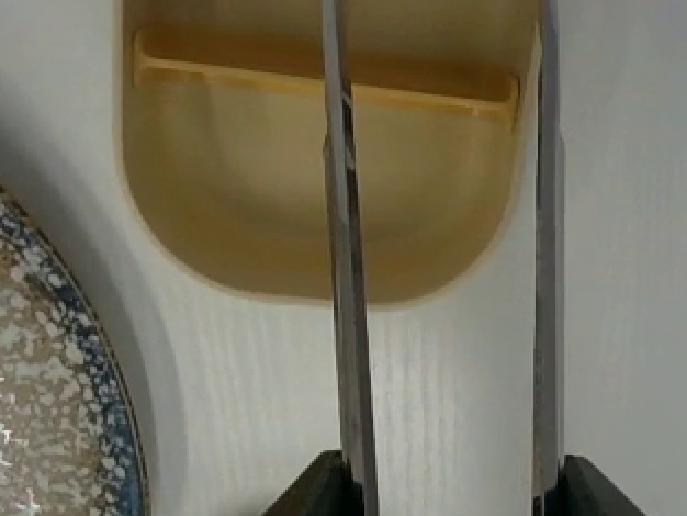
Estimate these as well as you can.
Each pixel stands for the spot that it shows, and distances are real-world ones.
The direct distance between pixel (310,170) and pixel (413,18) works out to 2in.
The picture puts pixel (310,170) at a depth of 10in.
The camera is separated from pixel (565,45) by 10in.
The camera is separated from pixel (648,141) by 10in.
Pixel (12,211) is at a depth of 10in.
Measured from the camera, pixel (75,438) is 11in away.
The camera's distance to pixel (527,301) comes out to 11in.
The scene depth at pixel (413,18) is 10in.
